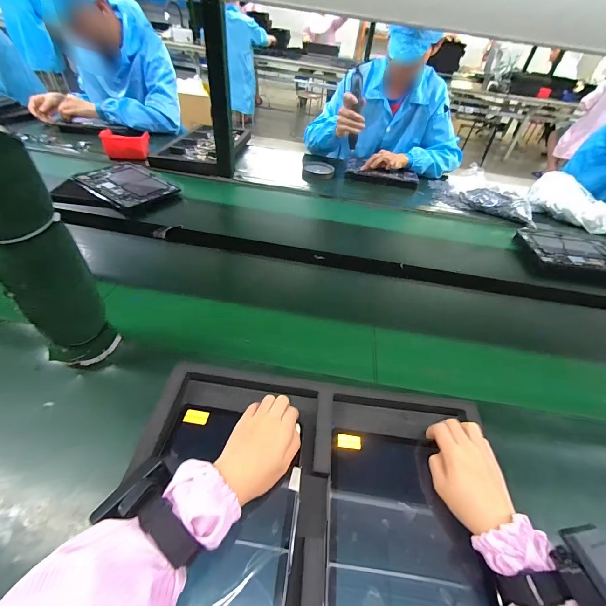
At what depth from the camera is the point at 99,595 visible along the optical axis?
0.667ft

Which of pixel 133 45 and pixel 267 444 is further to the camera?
pixel 133 45

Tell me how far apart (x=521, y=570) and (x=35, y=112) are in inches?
61.65

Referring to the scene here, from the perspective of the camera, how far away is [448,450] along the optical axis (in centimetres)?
35.3

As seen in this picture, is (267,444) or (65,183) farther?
(65,183)

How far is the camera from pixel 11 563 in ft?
0.99

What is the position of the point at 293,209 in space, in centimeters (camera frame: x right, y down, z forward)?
(-3.2, -31.6, 100.7)

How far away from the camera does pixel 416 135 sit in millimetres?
1110

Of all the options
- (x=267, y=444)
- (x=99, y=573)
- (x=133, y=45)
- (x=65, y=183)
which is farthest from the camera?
(x=133, y=45)

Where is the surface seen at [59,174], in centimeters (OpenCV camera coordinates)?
(-63.0, -33.2, 77.4)

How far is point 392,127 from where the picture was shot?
1092 mm

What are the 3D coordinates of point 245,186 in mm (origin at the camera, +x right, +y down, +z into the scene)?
(-181, -369, 948)

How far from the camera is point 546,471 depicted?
1.383 feet

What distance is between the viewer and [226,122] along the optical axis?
2.616ft

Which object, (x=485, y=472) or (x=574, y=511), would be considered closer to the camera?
(x=485, y=472)

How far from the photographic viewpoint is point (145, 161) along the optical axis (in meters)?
0.91

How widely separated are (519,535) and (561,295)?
0.70m

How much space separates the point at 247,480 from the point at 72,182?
0.85 m

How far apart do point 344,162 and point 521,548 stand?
1.09 meters

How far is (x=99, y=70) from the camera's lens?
3.455ft

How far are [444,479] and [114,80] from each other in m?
1.52

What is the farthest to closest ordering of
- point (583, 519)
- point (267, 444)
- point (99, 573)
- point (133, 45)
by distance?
point (133, 45) > point (583, 519) > point (267, 444) > point (99, 573)

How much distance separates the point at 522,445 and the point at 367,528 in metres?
0.29
